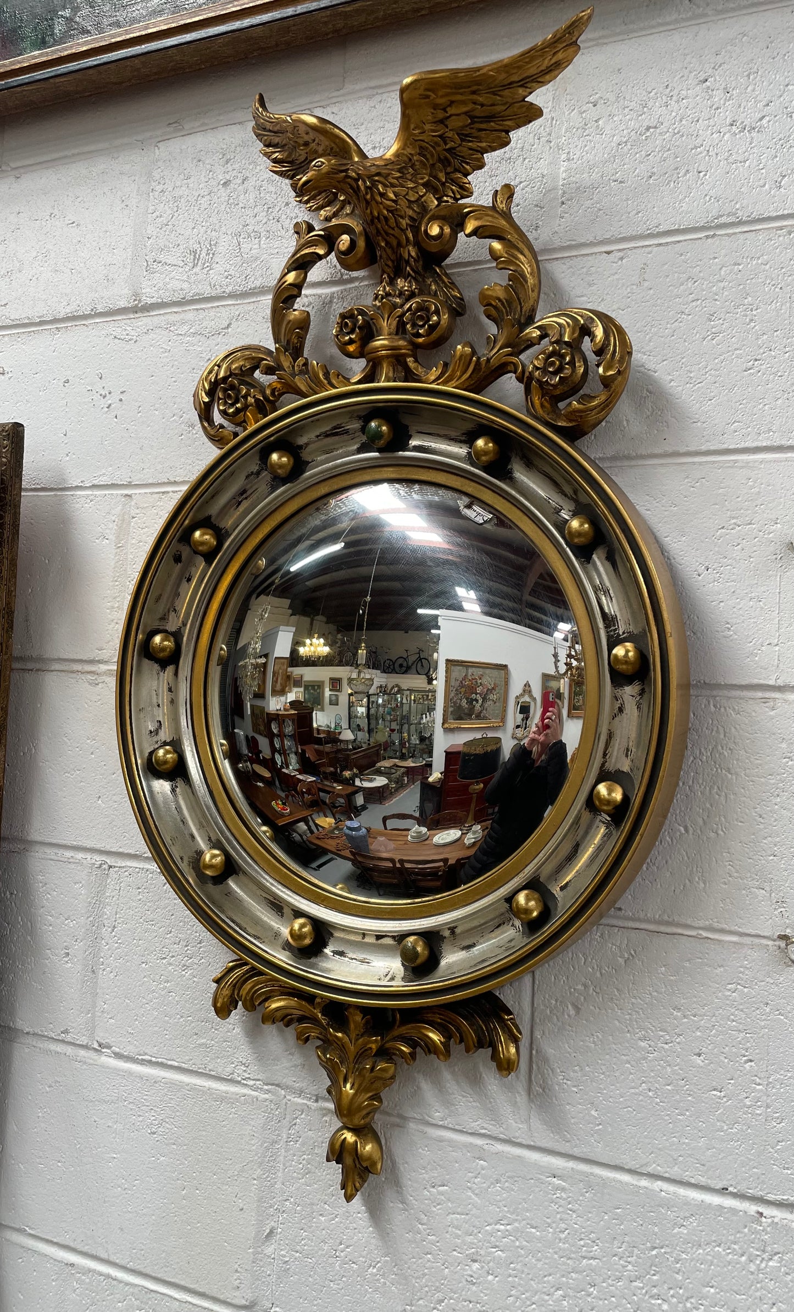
Am I right that the round gilt mirror frame located at [466, 453] is wider than 22 cm? (yes/no)
Yes.

Could you tell me how long the round gilt mirror frame located at [466, 453] is in the real world?
100.3 cm.

Give me a length estimate for the carved bottom pendant located at [367, 1051].
26.7 cm.

Compute the depth of the carved gilt eagle located at [416, 155] in camera coordinates.
105.9 cm.

